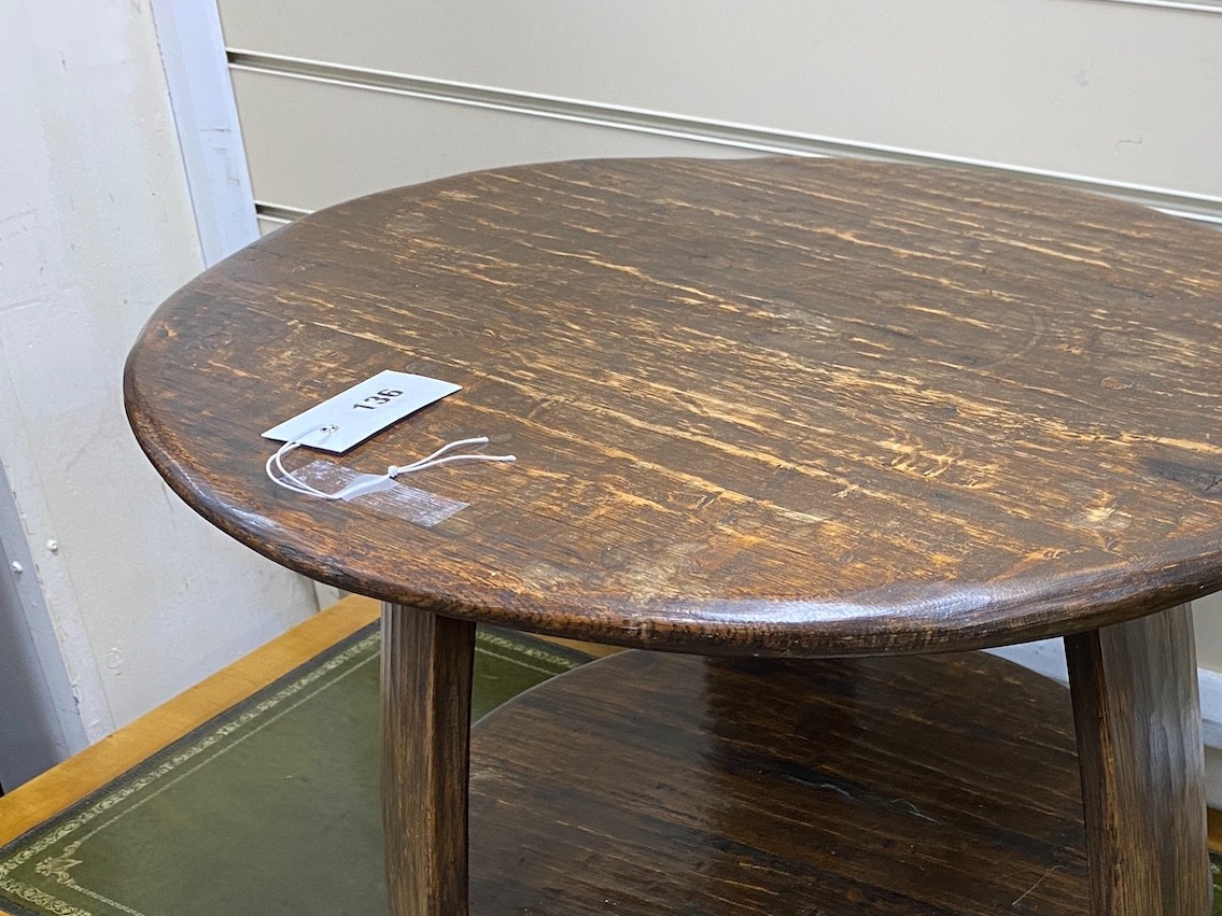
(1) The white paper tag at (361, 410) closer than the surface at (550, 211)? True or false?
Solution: true
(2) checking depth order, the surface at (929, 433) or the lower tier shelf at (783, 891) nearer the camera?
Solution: The surface at (929, 433) is closest.
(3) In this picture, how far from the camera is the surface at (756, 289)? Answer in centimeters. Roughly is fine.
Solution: 115 cm, roughly.
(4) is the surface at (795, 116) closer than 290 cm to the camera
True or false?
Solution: true
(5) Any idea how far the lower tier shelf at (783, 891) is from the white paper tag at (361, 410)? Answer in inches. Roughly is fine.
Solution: Close to 13 in.
